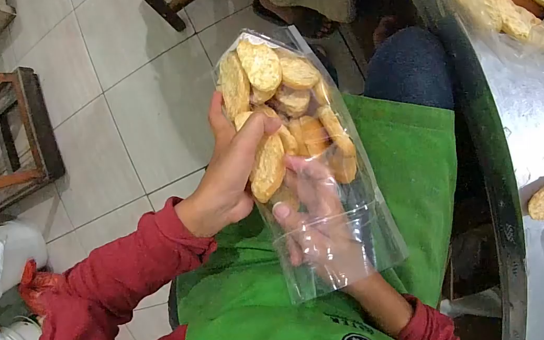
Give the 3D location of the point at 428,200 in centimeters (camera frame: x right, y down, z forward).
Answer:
(17.2, 3.3, 32.3)

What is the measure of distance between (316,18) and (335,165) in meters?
0.739

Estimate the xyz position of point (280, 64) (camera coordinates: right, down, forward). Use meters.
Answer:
(0.011, -0.113, 0.336)

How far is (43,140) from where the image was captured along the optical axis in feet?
3.207

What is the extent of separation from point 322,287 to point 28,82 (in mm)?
1277

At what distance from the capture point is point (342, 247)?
27.8 centimetres

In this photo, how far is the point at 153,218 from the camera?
28.0 cm

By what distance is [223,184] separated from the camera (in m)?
0.274

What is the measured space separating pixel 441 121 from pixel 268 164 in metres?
0.189

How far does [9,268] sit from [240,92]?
3.894 feet

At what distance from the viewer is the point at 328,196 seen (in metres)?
0.281

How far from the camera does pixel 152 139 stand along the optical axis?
1.022m

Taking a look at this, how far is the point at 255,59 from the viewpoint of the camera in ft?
1.098

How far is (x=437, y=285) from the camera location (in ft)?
1.194

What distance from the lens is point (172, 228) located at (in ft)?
0.891

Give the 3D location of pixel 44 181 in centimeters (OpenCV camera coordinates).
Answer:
(-83.3, 4.6, 97.4)
